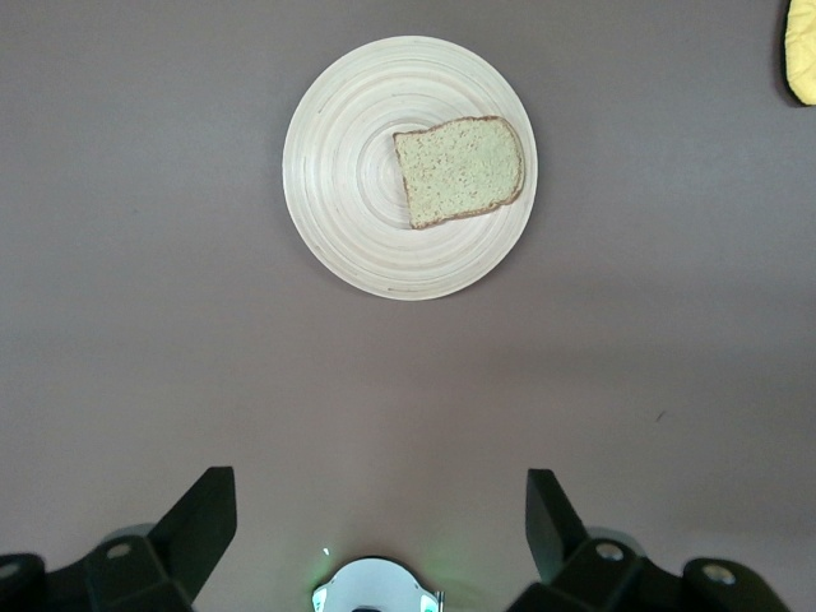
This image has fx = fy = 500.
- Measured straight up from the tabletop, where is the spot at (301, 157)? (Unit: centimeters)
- It's 2.9 cm up.
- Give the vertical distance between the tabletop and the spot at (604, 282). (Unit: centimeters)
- It's 0.0 cm up.
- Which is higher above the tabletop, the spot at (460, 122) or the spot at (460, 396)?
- The spot at (460, 122) is higher.
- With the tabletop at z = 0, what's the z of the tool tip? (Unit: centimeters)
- The tips are 49.3 cm up.
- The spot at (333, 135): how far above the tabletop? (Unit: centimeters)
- It's 1.8 cm up.
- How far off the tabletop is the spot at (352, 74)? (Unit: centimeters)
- It's 2.6 cm up.
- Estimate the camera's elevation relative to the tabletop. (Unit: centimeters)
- The camera is at 64.0 cm.
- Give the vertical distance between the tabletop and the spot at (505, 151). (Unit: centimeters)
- Its height is 4.4 cm.
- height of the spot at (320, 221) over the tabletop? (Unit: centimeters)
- Its height is 2.5 cm.
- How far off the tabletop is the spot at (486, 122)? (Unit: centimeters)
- Its height is 3.8 cm.
